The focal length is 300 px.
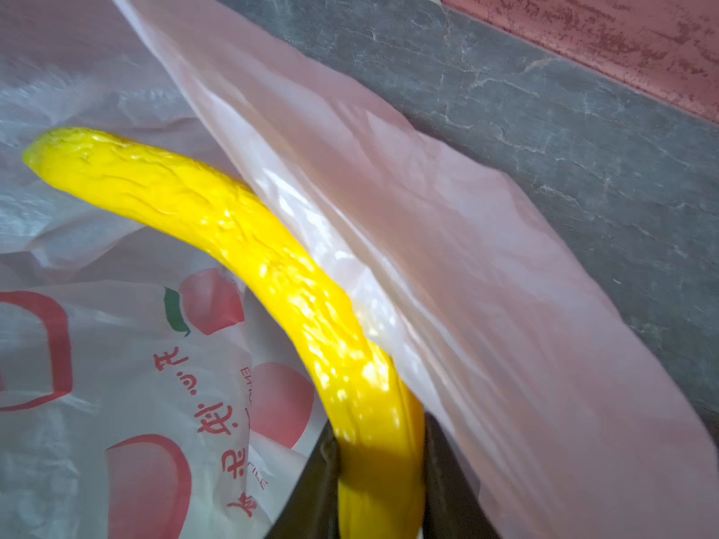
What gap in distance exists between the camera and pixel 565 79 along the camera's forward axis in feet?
1.06

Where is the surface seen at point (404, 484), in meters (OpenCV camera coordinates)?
(0.011, 0.047, 0.072)

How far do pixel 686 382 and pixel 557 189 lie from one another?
0.18 metres

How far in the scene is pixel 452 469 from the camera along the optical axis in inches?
3.01

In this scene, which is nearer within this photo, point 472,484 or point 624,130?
point 472,484

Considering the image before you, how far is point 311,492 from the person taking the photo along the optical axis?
0.07 metres

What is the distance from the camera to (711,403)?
8.61 inches

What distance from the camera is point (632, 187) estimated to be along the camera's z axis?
278 millimetres

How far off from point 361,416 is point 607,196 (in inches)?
12.90

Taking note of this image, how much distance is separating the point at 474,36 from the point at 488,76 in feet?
0.21

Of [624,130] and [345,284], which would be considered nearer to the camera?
[345,284]

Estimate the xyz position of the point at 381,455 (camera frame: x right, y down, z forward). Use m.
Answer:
(0.005, 0.041, 0.073)

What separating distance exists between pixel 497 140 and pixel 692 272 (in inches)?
8.00

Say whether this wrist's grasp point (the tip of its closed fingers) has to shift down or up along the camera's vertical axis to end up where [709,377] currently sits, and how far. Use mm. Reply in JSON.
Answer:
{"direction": "down", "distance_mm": 31}

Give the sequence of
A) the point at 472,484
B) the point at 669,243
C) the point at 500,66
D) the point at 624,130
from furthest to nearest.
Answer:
the point at 500,66
the point at 624,130
the point at 669,243
the point at 472,484

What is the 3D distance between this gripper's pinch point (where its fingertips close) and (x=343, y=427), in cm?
2.4

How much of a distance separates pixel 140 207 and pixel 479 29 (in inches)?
16.75

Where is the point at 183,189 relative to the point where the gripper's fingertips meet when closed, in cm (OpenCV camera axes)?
(-5.3, -6.9, -0.8)

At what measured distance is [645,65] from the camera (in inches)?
12.34

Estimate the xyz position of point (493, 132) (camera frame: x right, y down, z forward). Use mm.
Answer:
(141, -135, 308)

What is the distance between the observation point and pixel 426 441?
0.270ft

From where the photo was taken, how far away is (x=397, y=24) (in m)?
0.37

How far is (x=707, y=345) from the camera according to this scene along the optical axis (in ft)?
0.76

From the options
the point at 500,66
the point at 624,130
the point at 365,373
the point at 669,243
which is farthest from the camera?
the point at 500,66

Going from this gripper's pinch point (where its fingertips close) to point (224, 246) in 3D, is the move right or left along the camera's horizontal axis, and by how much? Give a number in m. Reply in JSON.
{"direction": "left", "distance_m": 0.041}

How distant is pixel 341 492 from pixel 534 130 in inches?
13.80
